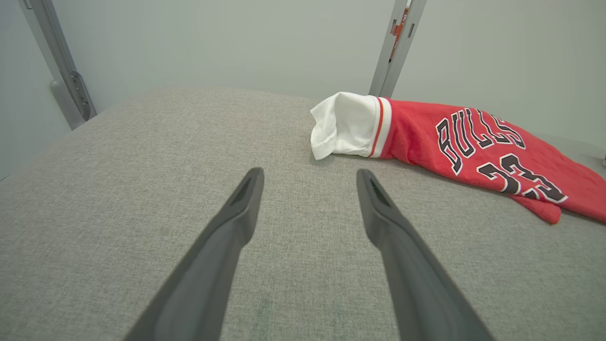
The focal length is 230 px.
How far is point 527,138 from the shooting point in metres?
0.33

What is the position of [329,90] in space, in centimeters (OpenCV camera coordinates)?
(8.8, -23.1, 73.8)

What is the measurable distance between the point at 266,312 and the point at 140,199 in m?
0.15

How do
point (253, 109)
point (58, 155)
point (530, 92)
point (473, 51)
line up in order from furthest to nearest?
point (530, 92) > point (473, 51) > point (253, 109) > point (58, 155)

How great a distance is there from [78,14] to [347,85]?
831 millimetres

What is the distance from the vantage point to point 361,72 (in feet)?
2.31

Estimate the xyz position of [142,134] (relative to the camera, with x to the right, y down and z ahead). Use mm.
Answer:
(-201, -34, 286)

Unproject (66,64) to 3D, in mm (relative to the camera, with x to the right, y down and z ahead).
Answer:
(-761, -317, 706)

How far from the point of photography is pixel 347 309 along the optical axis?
0.523ft

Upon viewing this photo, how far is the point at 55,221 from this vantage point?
183 millimetres

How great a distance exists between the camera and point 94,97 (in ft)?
2.62

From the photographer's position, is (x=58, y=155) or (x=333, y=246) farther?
(x=58, y=155)

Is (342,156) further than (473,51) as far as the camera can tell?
No

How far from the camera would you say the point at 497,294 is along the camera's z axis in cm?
17.6

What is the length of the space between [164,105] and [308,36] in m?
0.46

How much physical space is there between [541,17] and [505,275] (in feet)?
2.60

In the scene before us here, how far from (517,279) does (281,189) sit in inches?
8.73

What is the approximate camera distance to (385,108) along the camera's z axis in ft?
0.82

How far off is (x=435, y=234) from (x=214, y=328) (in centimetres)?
21.2

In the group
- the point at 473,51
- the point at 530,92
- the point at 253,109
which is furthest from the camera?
the point at 530,92

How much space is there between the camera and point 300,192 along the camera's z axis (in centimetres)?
23.1

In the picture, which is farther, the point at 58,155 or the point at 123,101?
the point at 123,101

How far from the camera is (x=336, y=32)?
644 millimetres
